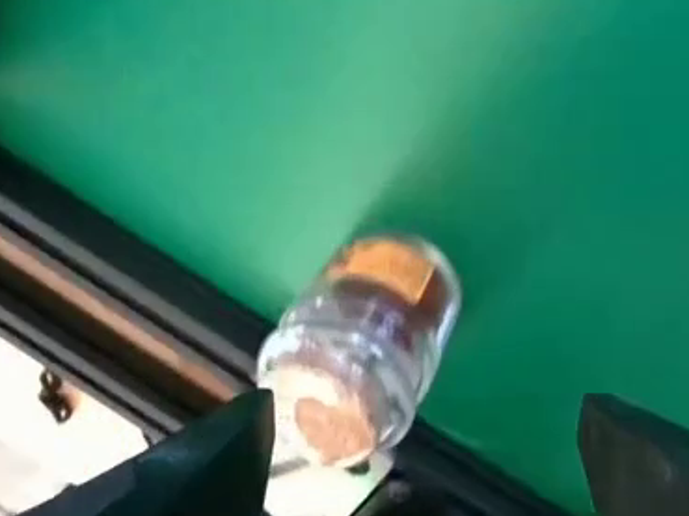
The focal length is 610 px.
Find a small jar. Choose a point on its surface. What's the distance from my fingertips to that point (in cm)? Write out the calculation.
Where the fingertips would meet: pixel (413, 424), depth ≈ 11.0 cm
Small jar: pixel (349, 356), depth ≈ 13.2 cm
Forward = object depth − fingertip depth = 13.2 − 11.0 = 2.2 cm
Right of the fingertips ≈ -1.2 cm
Down from the fingertips ≈ -1.1 cm
Total distance = √(forward² + right² + down²) = √(2.2² + (-1.2)² + (-1.1)²) = 2.7 cm
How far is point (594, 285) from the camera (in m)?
0.16
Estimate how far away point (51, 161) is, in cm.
20.5
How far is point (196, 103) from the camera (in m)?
0.17
